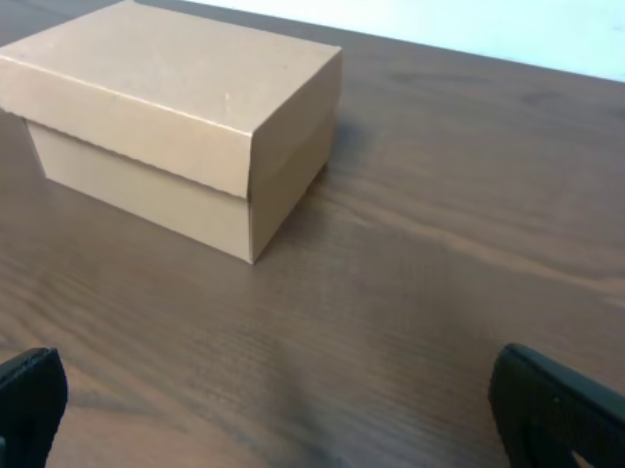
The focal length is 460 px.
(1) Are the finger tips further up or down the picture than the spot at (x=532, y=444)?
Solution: Up.
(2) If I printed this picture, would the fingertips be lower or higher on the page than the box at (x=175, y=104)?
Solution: Lower.
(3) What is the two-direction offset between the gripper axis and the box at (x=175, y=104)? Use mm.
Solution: Left by 54 mm and up by 23 mm.
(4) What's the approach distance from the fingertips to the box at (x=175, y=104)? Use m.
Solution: Around 0.178 m.
